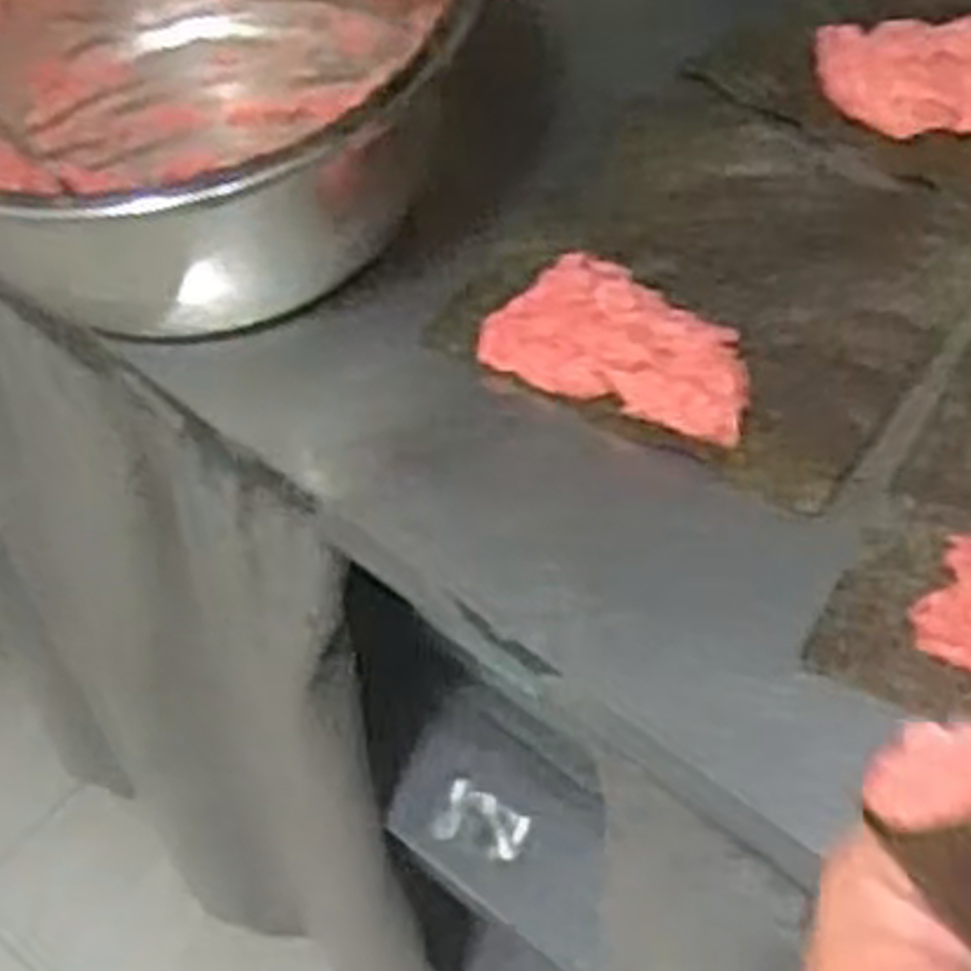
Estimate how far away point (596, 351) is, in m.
0.699
